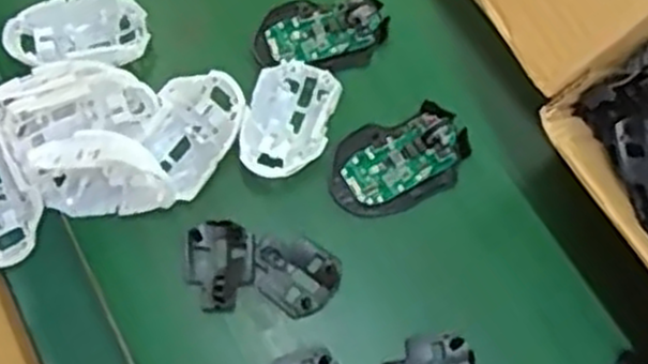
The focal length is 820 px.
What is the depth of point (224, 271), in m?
0.609
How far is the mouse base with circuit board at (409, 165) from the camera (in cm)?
65.7
